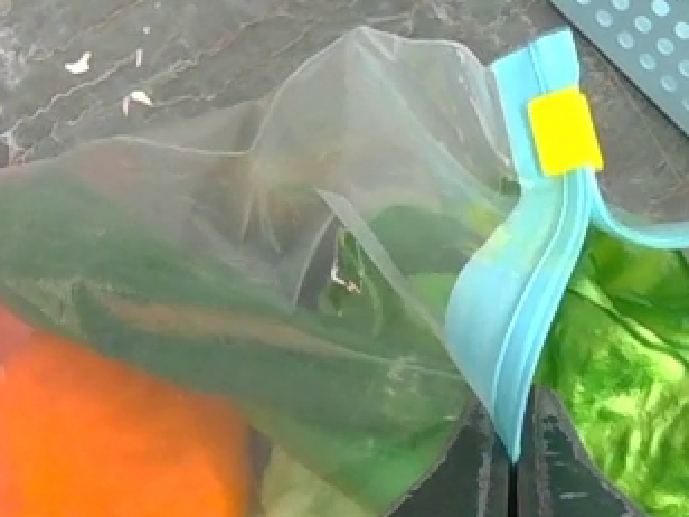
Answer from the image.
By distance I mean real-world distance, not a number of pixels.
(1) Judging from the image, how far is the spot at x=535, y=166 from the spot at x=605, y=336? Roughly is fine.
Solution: The actual distance between the spot at x=535, y=166 and the spot at x=605, y=336 is close to 4 cm.
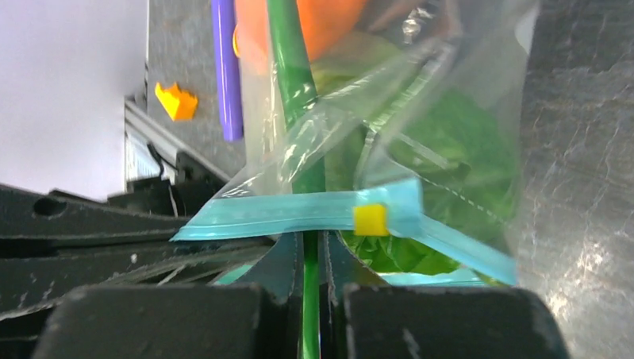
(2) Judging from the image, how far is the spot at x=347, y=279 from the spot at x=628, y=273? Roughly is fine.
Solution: The actual distance between the spot at x=347, y=279 and the spot at x=628, y=273 is close to 26 cm.
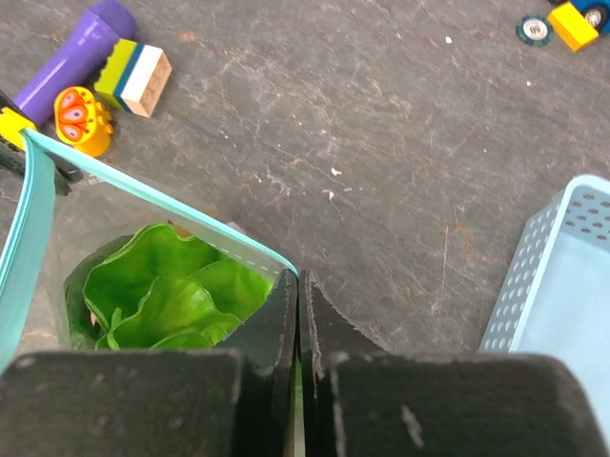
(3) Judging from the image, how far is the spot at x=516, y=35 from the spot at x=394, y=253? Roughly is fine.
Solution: The actual distance between the spot at x=516, y=35 and the spot at x=394, y=253 is close to 29 cm.
